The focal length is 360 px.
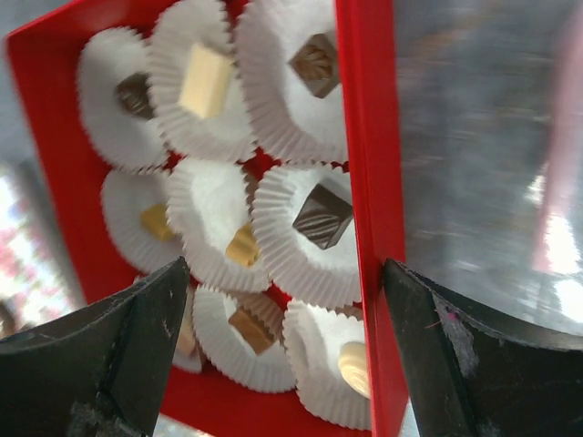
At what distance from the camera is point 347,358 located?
0.20m

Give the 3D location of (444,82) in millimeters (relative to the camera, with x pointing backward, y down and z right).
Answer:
(-157, -61, 69)

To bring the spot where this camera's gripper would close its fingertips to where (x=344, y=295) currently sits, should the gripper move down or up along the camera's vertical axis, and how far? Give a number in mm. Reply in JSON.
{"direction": "down", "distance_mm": 19}

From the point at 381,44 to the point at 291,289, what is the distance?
129mm

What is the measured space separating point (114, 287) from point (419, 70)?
0.24 m

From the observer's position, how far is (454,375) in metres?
0.09

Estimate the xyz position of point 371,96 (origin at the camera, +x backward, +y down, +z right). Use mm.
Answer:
(-128, -44, 29)

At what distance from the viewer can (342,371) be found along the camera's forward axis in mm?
210

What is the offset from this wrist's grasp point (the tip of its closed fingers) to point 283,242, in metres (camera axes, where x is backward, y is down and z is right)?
(-0.051, -0.008, -0.001)

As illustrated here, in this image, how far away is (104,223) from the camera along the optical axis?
0.25 meters

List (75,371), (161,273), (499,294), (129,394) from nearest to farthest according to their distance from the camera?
(75,371)
(129,394)
(161,273)
(499,294)

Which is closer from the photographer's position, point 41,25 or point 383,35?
point 383,35

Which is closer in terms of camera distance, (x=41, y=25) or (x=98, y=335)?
(x=98, y=335)

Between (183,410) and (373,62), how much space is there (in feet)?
0.80

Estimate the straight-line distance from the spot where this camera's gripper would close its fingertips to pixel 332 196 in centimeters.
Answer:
4.8

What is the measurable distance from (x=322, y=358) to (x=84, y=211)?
186 mm

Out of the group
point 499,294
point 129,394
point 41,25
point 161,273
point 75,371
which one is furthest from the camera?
point 41,25

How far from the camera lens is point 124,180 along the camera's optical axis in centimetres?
24.7

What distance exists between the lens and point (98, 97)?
0.23 m

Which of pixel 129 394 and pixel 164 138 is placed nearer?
pixel 129 394

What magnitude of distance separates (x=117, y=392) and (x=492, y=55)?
178 mm

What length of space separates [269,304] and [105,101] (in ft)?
0.56

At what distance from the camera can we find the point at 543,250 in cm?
15.9

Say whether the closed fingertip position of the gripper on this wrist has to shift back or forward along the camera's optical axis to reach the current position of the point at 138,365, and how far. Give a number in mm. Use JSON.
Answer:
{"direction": "back", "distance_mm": 48}

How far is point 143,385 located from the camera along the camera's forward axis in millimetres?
103

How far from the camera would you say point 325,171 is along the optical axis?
17.9 cm

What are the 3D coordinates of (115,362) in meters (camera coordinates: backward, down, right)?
(-0.087, 0.035, -0.043)
